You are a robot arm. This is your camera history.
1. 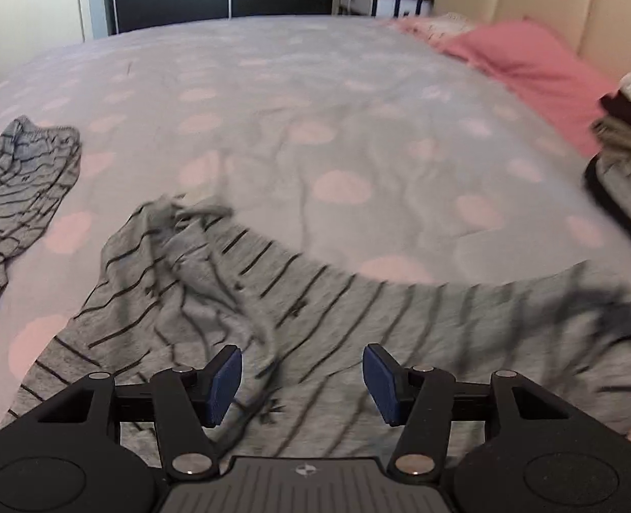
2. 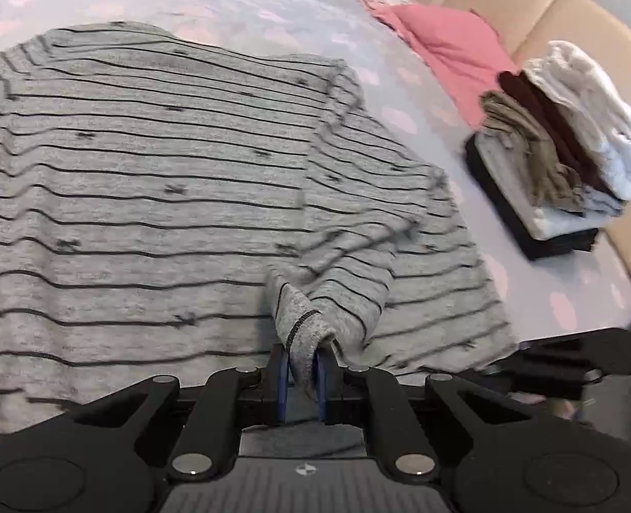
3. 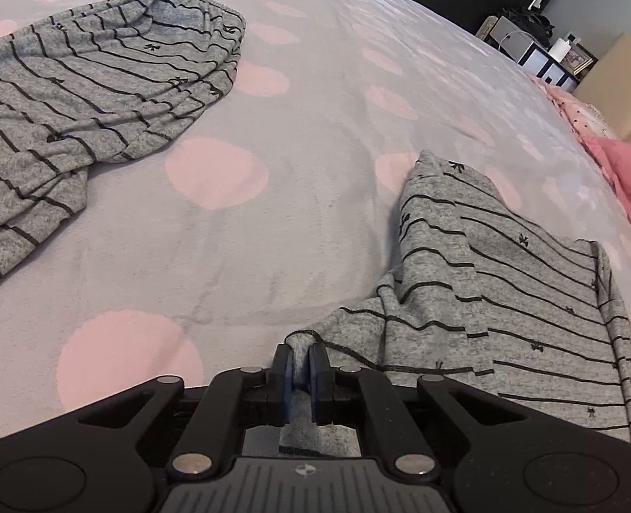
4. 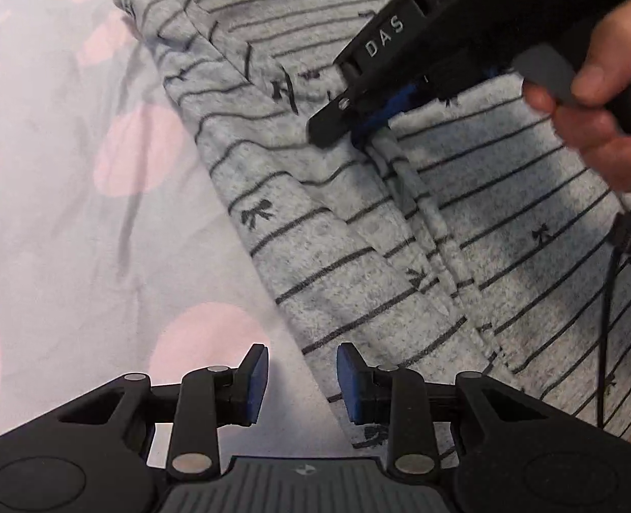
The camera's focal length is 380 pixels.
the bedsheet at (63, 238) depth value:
200mm
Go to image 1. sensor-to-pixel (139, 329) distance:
255mm
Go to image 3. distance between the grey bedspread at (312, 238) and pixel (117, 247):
123mm
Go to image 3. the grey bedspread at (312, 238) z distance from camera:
249mm
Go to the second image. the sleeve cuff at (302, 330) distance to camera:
141mm
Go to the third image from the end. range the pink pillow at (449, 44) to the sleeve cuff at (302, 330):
1080mm
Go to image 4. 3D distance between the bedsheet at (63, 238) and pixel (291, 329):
153mm
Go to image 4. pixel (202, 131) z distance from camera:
207mm
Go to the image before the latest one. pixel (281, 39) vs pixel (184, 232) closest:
pixel (184, 232)
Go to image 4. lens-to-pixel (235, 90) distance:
206mm
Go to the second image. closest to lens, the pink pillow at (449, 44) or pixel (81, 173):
pixel (81, 173)
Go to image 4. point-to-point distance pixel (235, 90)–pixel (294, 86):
36mm
